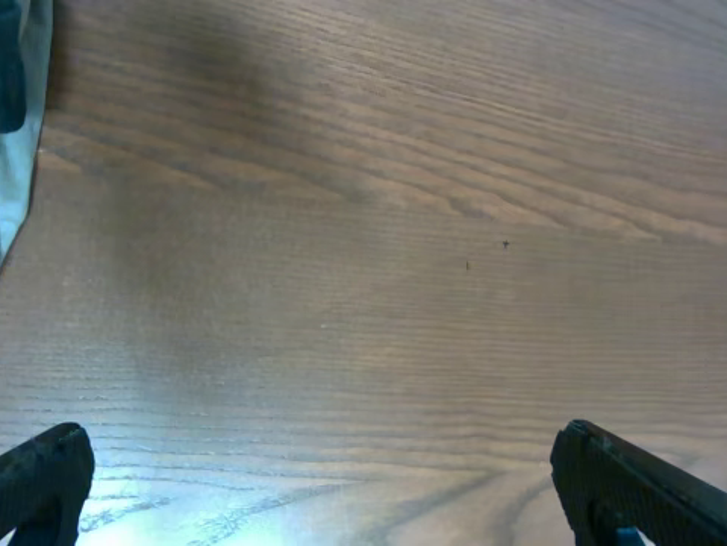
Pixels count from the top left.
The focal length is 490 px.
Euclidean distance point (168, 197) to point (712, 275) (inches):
18.2
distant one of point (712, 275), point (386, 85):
point (712, 275)
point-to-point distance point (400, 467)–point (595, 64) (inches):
14.4
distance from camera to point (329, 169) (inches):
12.9
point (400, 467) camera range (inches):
12.7
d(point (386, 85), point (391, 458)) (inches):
10.0
